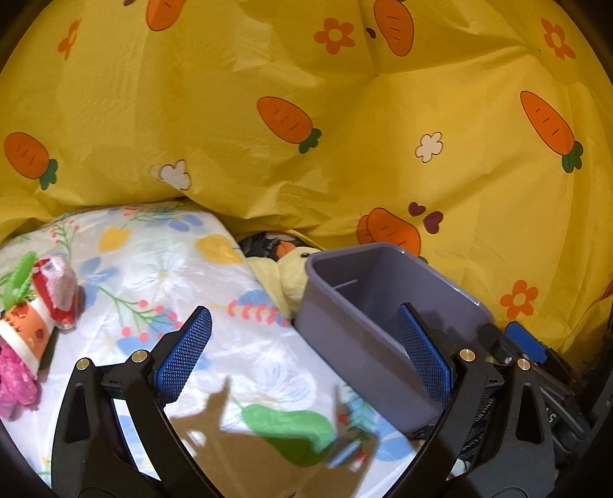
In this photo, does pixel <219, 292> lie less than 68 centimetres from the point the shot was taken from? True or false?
true
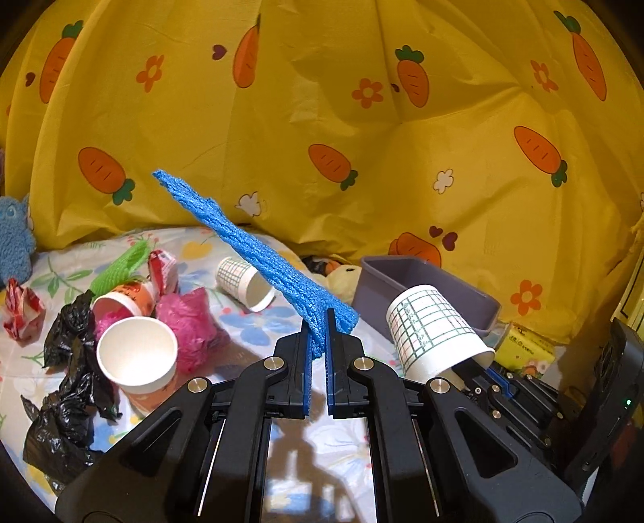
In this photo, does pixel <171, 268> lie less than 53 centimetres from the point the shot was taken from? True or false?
true
